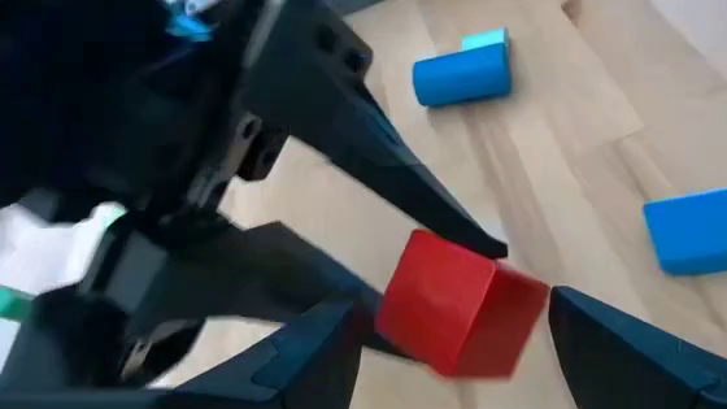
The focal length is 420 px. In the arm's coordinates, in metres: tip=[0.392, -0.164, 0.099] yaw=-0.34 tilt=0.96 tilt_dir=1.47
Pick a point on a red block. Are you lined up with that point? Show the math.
Red block: at (457, 312)
Spot straight below the gripper: (457, 311)
Gap right in the image ~ 0.004 m
Gap up in the image ~ -0.007 m
Image right, in the arm's axes = (cos(yaw), sin(yaw)) = (cos(-0.34), sin(-0.34)) = (0.943, -0.333)
Image up, in the arm's axes = (-sin(yaw), cos(yaw)) = (0.333, 0.943)
Move = gap right * image right + gap up * image up = 0.004 * (0.943, -0.333) + (-0.007) * (0.333, 0.943) = (0.001, -0.008) m
Goal = tip + move = (0.392, -0.164) + (0.001, -0.008) = (0.393, -0.172) m
Length of the move = sqrt(0.001**2 + (-0.008)**2) = 0.008 m
Lined up (within 0.02 m)? 0.008 < 0.02, so yes
